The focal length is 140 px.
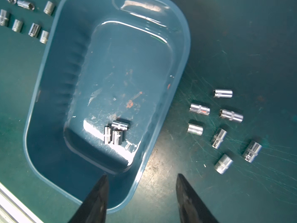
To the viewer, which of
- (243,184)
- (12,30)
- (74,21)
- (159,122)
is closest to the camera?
(159,122)

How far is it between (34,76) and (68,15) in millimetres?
142

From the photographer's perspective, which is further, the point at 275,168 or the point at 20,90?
the point at 20,90

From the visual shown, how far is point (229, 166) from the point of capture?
20.0cm

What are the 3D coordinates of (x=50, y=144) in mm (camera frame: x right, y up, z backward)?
(-157, -49, -215)

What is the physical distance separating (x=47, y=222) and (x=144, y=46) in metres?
0.356

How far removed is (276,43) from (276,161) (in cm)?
14.3

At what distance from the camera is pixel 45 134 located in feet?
0.674

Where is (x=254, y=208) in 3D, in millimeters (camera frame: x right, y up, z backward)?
(146, -125, -211)

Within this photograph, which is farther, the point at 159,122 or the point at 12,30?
the point at 12,30

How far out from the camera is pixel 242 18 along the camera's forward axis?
0.638 ft

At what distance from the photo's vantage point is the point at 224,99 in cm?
20.5

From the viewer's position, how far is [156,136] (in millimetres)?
156

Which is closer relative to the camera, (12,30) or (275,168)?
(275,168)

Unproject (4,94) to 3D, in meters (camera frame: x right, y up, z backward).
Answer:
(-0.285, 0.032, -0.258)

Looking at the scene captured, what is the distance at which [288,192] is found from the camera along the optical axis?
8.00 inches

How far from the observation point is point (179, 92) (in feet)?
0.697

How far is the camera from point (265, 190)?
20.7 centimetres

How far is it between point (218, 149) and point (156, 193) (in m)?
0.114

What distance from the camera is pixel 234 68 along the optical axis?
0.200m

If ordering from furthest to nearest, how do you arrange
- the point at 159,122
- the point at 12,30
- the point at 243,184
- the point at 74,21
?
the point at 12,30, the point at 243,184, the point at 74,21, the point at 159,122

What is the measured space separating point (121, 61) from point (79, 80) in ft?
0.259

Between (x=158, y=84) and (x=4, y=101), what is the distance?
30.6 cm
